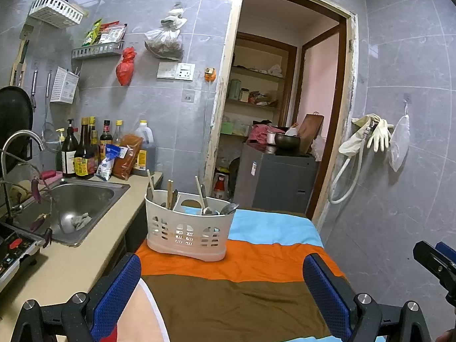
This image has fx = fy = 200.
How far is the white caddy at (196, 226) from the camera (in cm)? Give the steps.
Real span ≈ 17.4 cm
Edges: (147, 217), (228, 233)
Span in the image = √((228 − 147)² + (233 − 217)²) = 83 px
Distance = focal length × real span / span in the image = 200 × 17.4 / 83 = 41.9 cm
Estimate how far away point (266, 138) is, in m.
1.72
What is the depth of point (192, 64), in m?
0.79
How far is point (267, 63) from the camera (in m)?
1.93
